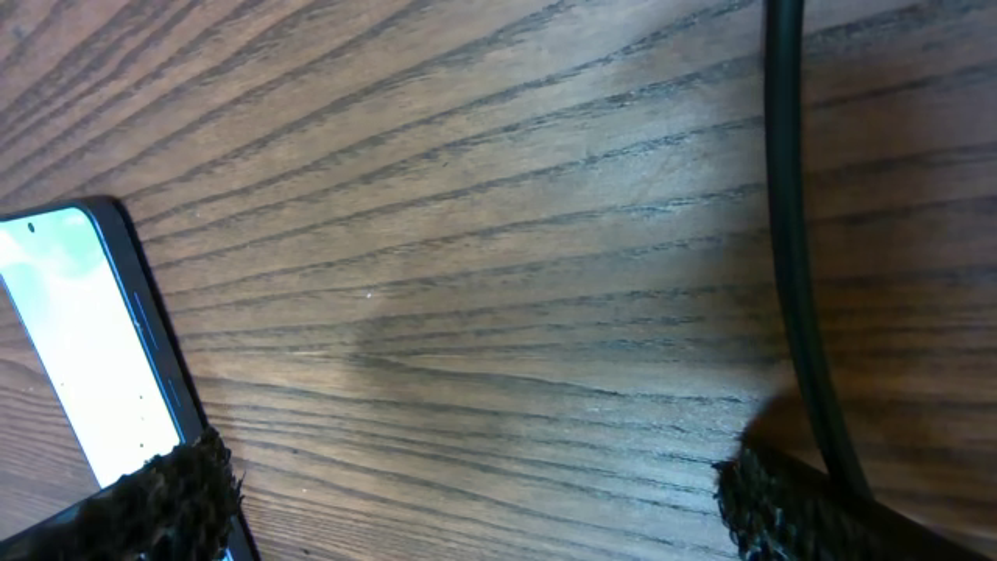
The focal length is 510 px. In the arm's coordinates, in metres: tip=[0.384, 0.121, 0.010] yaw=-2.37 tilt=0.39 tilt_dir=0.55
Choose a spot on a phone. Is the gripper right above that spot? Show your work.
Phone: pixel (73, 270)
Going straight down, the gripper lands at: (530, 401)
Gap right in the image ≈ -0.150 m
Gap up in the image ≈ 0.013 m
Image right, in the arm's axes = (cos(yaw), sin(yaw)) = (cos(-2.37), sin(-2.37)) = (-0.717, -0.697)
Image up, in the arm's axes = (-sin(yaw), cos(yaw)) = (0.697, -0.717)
Move = gap right * image right + gap up * image up = -0.150 * (-0.717, -0.697) + 0.013 * (0.697, -0.717) = (0.117, 0.095) m
Target = tip + move = (0.384, 0.121) + (0.117, 0.095) = (0.501, 0.216) m
Length of the move = sqrt(0.117^2 + 0.095^2) = 0.151 m
Lined up (within 0.02 m)? 0.151 >= 0.02, so no
